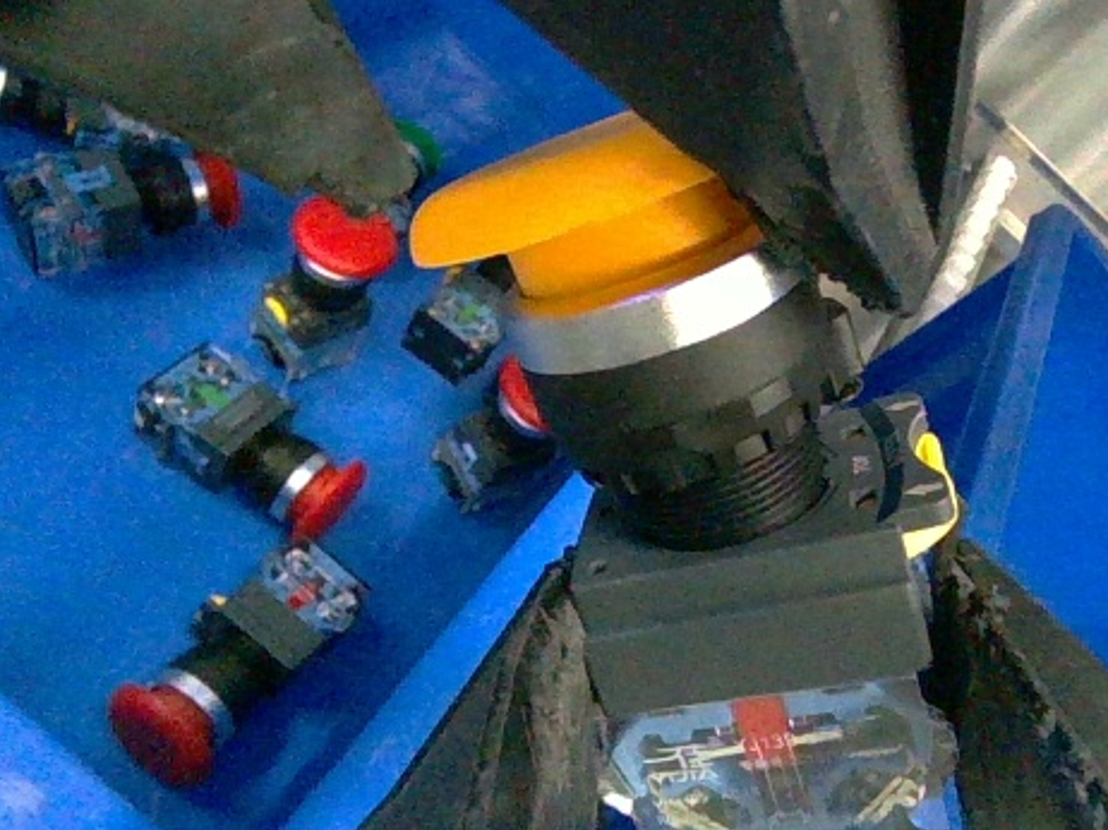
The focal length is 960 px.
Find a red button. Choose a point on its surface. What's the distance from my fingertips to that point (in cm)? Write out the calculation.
Where the fingertips would meet: at (764, 586), depth: about 10.0 cm
Red button: at (164, 730), depth: about 25.5 cm
Ahead = object depth - fingertip depth = 25.5 - 10.0 = 15.5 cm
Right of the fingertips: about -14.9 cm
Down from the fingertips: about 7.4 cm
Total distance = sqrt(ahead^2 + right^2 + down^2) = sqrt(15.5^2 + (-14.9)^2 + 7.4^2) = 22.7 cm
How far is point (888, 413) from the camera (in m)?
0.094
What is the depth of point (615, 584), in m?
0.084
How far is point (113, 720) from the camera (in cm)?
26.2
